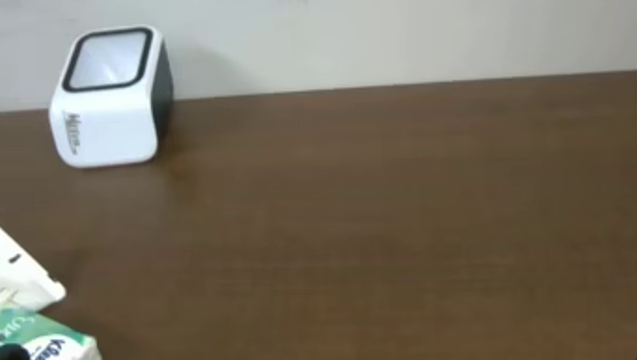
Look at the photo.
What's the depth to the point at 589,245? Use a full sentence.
The depth of the point at 589,245 is 37.5 cm.

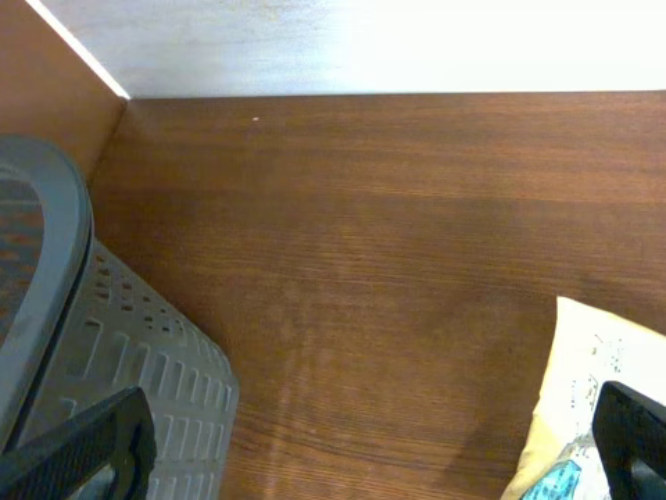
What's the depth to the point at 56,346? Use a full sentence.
The depth of the point at 56,346 is 18.7 cm.

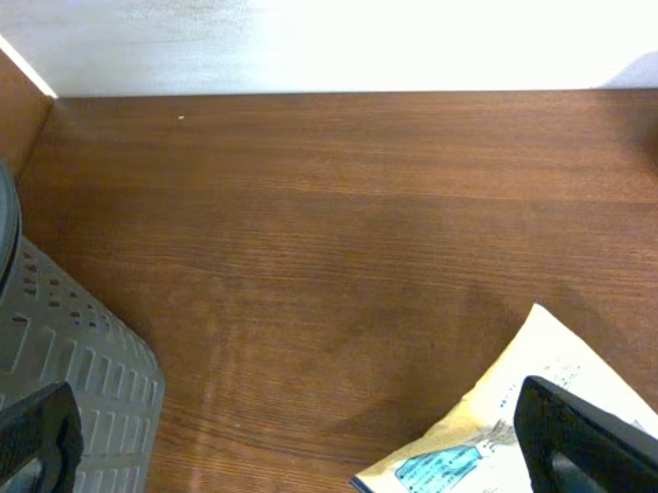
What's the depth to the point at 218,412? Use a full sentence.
The depth of the point at 218,412 is 41.3 cm.

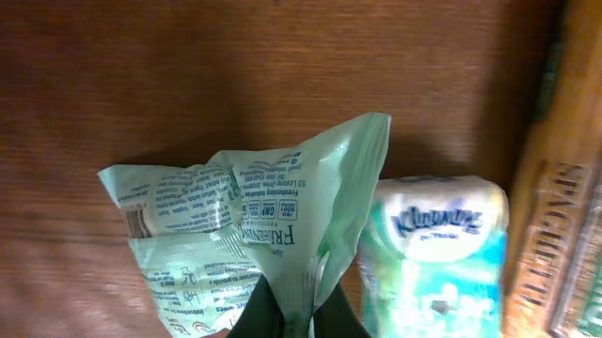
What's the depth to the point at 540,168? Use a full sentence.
The depth of the point at 540,168 is 11.2 cm.

